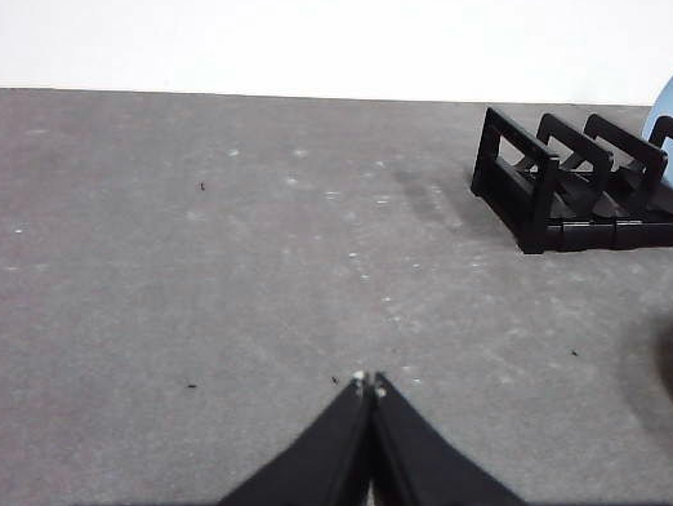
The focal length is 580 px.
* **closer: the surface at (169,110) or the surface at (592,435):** surface at (592,435)
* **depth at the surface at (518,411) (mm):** 299
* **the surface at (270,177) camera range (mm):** 539
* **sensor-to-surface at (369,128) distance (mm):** 681
